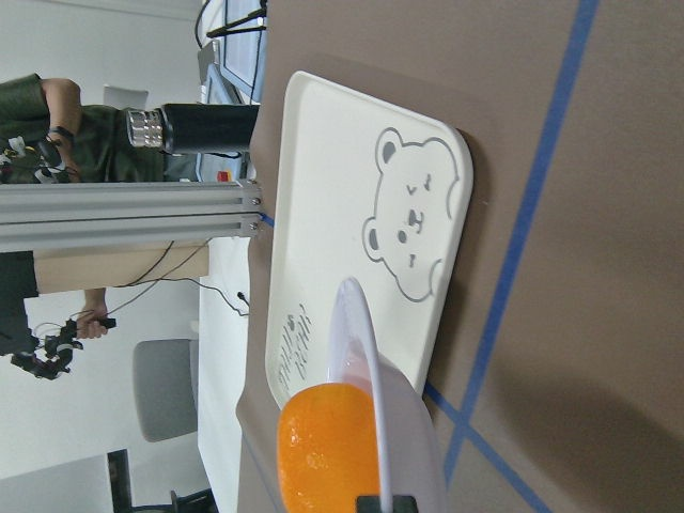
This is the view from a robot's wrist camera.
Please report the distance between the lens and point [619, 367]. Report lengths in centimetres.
~23.1cm
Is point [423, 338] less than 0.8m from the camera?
yes
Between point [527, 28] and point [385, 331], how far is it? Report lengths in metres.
~0.240m
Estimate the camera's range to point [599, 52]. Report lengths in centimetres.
~22.5cm
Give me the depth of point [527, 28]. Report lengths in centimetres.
~25.8cm
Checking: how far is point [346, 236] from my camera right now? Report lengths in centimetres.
~45.0cm
